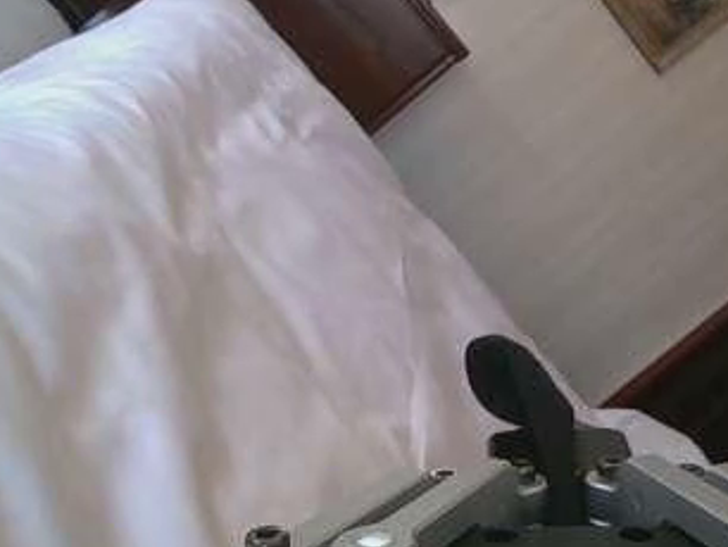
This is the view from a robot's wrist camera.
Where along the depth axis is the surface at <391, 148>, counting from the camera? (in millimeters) I'd estimate 3464 millimeters.
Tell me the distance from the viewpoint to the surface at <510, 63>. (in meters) Around 3.370 meters.
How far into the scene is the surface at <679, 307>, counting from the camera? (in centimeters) Its depth is about 371.6 centimeters.
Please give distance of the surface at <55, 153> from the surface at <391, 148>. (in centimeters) 298.8 centimeters
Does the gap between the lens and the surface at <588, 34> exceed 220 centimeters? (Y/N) Y
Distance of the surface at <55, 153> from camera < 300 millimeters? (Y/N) N
